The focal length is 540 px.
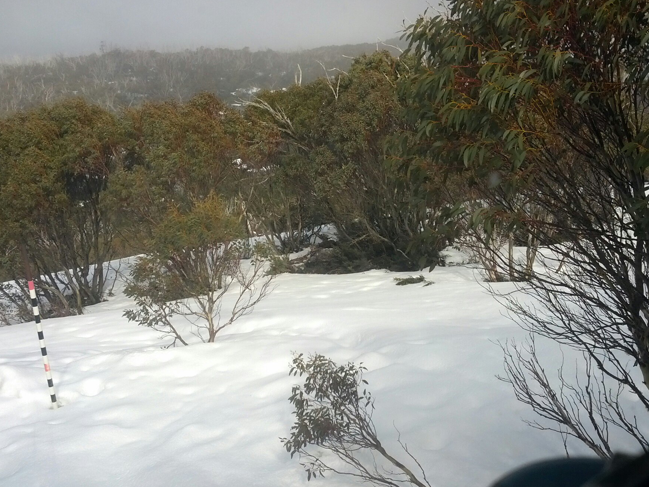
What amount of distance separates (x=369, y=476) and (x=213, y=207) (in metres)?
2.62

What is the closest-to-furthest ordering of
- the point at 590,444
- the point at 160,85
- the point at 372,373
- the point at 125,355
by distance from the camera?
1. the point at 590,444
2. the point at 372,373
3. the point at 125,355
4. the point at 160,85

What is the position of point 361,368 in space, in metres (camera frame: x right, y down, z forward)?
(0.19, 0.65, 2.83)

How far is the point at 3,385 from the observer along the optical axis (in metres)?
3.18

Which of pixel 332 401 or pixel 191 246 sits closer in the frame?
pixel 332 401

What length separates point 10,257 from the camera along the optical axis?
5.98 meters

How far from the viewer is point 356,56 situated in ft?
18.2

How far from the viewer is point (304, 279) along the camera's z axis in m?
5.35

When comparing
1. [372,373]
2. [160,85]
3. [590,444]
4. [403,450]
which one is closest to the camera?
[590,444]

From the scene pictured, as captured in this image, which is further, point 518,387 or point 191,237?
point 191,237

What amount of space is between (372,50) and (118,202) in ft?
9.67

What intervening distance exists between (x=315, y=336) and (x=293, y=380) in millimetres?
592

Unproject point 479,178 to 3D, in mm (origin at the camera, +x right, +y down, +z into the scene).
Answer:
(583, -247, 2040)

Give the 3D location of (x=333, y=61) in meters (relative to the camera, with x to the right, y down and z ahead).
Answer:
(0.09, -1.91, 5.69)

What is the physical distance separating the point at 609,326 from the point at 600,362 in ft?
1.11

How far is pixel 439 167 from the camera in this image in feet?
6.69

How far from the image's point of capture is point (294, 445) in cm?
240

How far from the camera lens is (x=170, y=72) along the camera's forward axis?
6.35 meters

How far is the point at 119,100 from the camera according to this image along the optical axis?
6.28m

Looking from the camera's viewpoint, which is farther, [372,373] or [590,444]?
[372,373]

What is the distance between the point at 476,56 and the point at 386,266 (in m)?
3.91

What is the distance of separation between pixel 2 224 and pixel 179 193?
2347 millimetres

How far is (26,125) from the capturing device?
5866 mm
